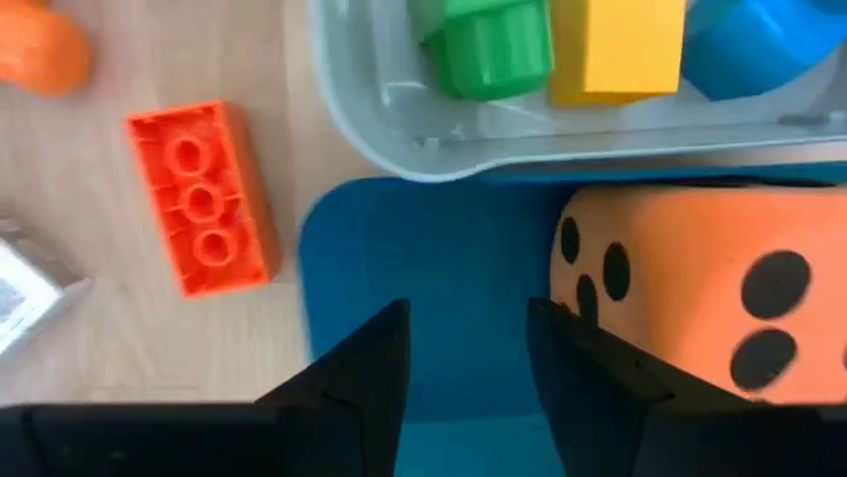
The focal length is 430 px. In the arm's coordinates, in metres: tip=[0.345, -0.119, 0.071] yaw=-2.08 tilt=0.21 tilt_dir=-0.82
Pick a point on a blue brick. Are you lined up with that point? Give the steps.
Blue brick: at (766, 48)
Where the gripper would land: (441, 259)
Gap right in the picture ≈ 0.097 m
Gap up in the picture ≈ 0.074 m
Picture right, in the arm's axes = (cos(yaw), sin(yaw)) = (cos(-2.08), sin(-2.08)) = (-0.487, -0.873)
Picture up, in the arm's axes = (-sin(yaw), cos(yaw)) = (0.873, -0.487)
Move = gap right * picture right + gap up * picture up = 0.097 * (-0.487, -0.873) + 0.074 * (0.873, -0.487) = (0.017, -0.121) m
Target = tip + move = (0.345, -0.119) + (0.017, -0.121) = (0.362, -0.240) m
Distance to move = sqrt(0.017^2 + (-0.121)^2) = 0.122 m
Lined up (within 0.02 m)? 0.122 >= 0.02, so no
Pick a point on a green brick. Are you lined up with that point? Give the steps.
Green brick: at (496, 48)
Where the gripper would land: (441, 259)
Gap right in the picture ≈ 0.006 m
Gap up in the picture ≈ 0.064 m
Picture right, in the arm's axes = (cos(yaw), sin(yaw)) = (cos(-2.08), sin(-2.08)) = (-0.487, -0.873)
Picture up, in the arm's axes = (-sin(yaw), cos(yaw)) = (0.873, -0.487)
Move = gap right * picture right + gap up * picture up = 0.006 * (-0.487, -0.873) + 0.064 * (0.873, -0.487) = (0.053, -0.036) m
Target = tip + move = (0.345, -0.119) + (0.053, -0.036) = (0.398, -0.155) m
Distance to move = sqrt(0.053^2 + (-0.036)^2) = 0.064 m
Lined up (within 0.02 m)? 0.064 >= 0.02, so no
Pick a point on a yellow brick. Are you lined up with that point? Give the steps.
Yellow brick: at (616, 48)
Where the gripper would land: (441, 259)
Gap right in the picture ≈ 0.050 m
Gap up in the picture ≈ 0.073 m
Picture right, in the arm's axes = (cos(yaw), sin(yaw)) = (cos(-2.08), sin(-2.08)) = (-0.487, -0.873)
Picture up, in the arm's axes = (-sin(yaw), cos(yaw)) = (0.873, -0.487)
Move = gap right * picture right + gap up * picture up = 0.050 * (-0.487, -0.873) + 0.073 * (0.873, -0.487) = (0.039, -0.079) m
Target = tip + move = (0.345, -0.119) + (0.039, -0.079) = (0.384, -0.198) m
Distance to move = sqrt(0.039^2 + (-0.079)^2) = 0.088 m
Lined up (within 0.02 m)? 0.088 >= 0.02, so no
